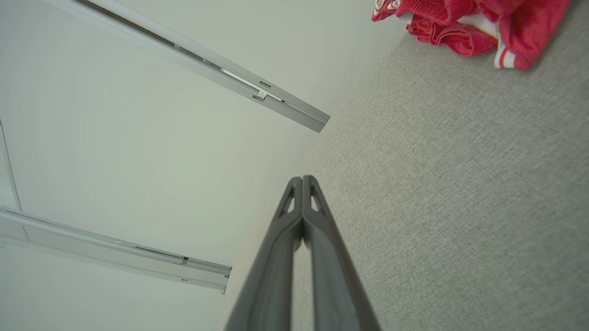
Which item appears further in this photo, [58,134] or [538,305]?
[58,134]

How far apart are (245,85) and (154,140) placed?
1.297ft

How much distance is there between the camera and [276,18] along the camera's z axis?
59.0 cm

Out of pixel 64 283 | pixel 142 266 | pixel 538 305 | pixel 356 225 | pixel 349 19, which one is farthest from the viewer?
pixel 142 266

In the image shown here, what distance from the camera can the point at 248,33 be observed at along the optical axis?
611 mm

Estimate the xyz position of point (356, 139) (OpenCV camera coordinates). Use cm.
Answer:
(8.5, -3.4, 31.1)

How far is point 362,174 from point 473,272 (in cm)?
14.3

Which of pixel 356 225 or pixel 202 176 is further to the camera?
pixel 202 176

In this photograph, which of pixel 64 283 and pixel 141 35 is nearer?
pixel 141 35

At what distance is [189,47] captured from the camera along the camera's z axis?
0.628m

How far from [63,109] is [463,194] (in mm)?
1074

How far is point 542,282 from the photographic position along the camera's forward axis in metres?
0.112

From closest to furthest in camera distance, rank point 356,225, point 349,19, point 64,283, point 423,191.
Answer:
point 423,191, point 356,225, point 349,19, point 64,283

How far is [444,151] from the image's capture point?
7.33 inches

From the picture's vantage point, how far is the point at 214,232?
111.2cm

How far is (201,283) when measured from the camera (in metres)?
1.173

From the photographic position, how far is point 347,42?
62.8 centimetres

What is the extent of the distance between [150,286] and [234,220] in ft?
1.691

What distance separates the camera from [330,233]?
74 mm

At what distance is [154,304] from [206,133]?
872 mm

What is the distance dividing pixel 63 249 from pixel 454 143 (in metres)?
1.373

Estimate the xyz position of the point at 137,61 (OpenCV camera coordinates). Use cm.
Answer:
(-46.0, -30.3, 64.8)

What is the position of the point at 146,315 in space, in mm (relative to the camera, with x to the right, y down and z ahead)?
(-706, 718, 1046)
